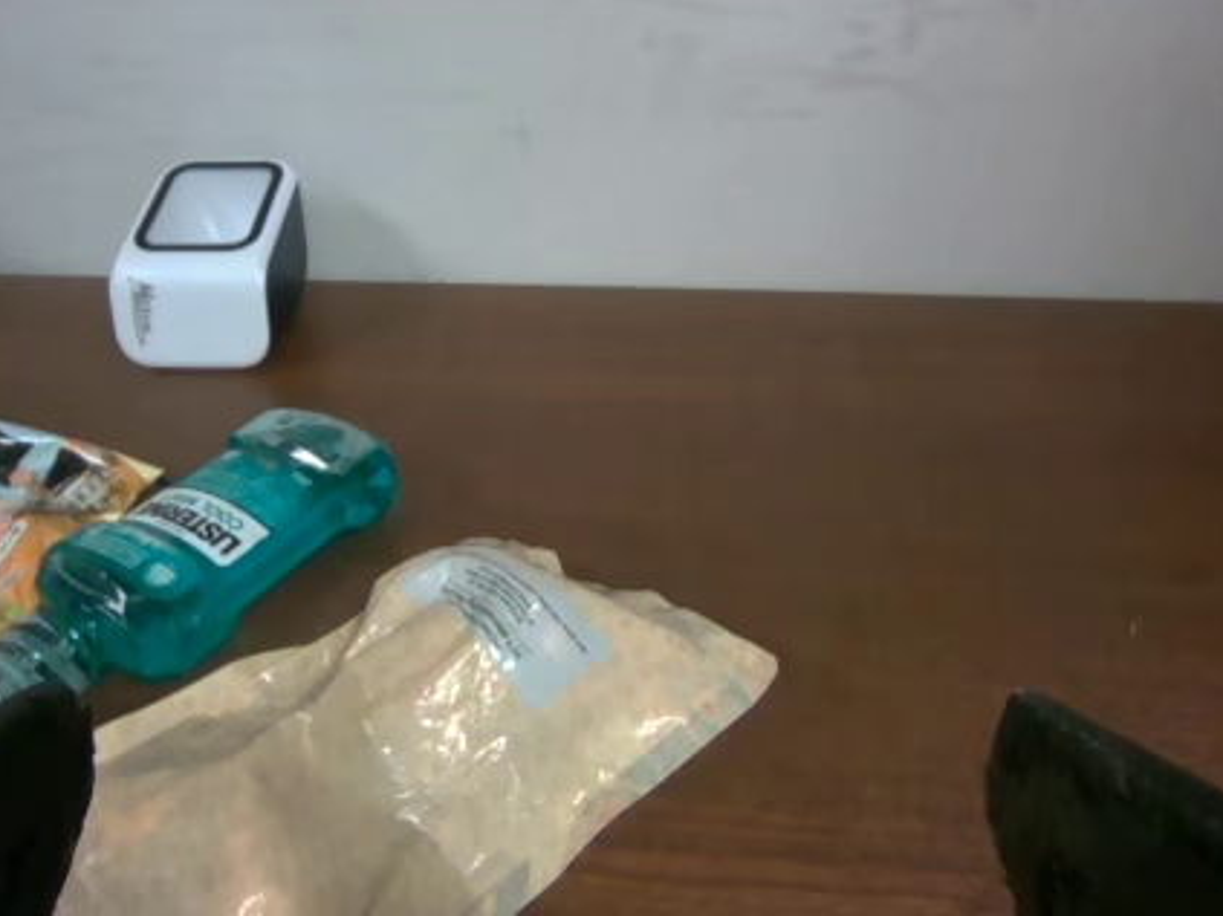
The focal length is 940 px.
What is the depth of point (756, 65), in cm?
54.6
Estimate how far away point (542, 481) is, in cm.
43.5
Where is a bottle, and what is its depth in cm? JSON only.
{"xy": [148, 582], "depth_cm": 32.2}
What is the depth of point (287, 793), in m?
0.241
